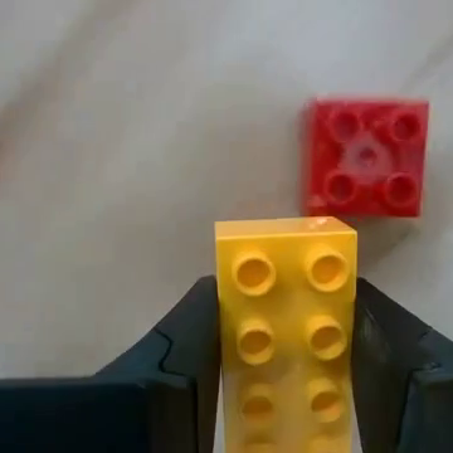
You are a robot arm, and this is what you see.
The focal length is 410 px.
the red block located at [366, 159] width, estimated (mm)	32
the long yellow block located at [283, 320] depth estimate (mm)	91
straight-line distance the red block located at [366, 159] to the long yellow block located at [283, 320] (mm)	50
